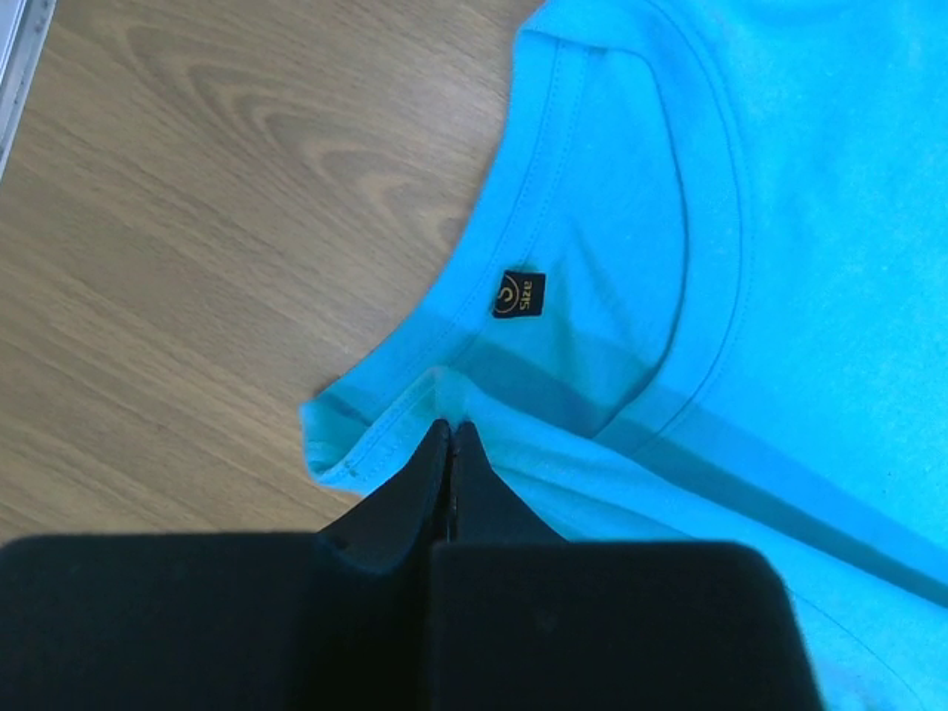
Width of the small black label please.
About 0.015 m.
Give me the range from the camera to the small black label.
About 0.197 m.
